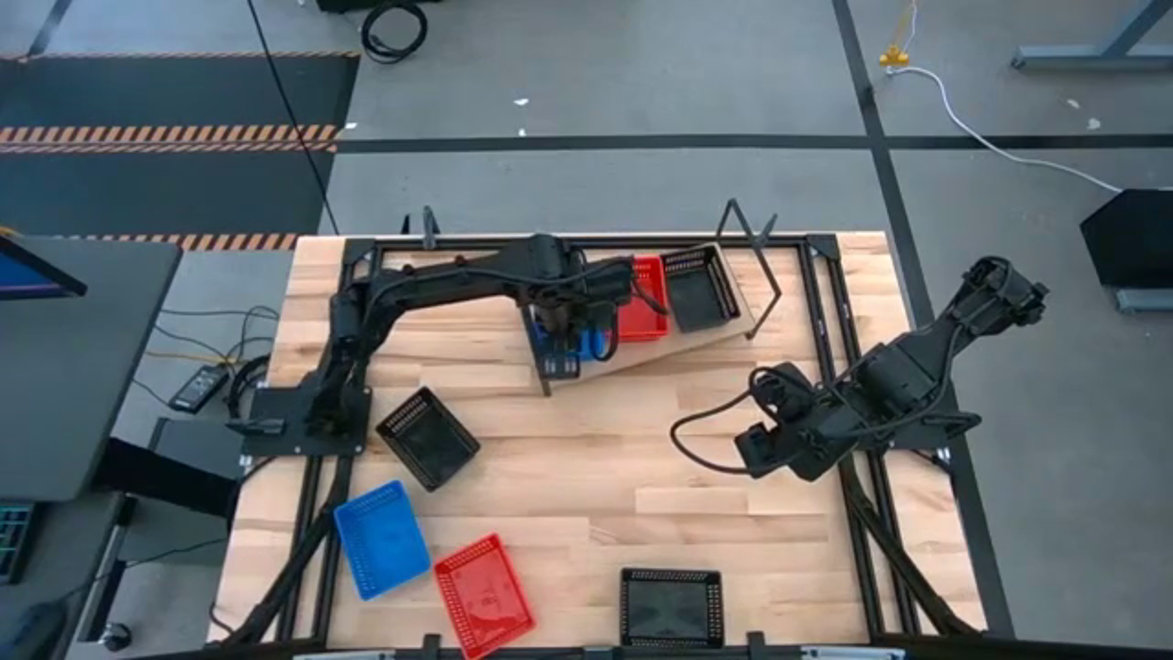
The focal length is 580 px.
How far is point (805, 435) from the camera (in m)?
0.600
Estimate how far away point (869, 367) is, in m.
0.608
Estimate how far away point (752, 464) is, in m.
0.688
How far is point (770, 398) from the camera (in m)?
0.706
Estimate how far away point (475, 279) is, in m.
0.684
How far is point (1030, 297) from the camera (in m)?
0.635
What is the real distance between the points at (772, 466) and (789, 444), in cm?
7.9
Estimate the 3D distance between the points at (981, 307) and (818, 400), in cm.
19.7
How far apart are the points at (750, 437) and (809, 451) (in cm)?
9.7
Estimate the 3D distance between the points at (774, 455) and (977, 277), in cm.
32.6
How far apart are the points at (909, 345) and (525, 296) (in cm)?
42.4
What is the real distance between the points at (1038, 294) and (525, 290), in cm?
61.4
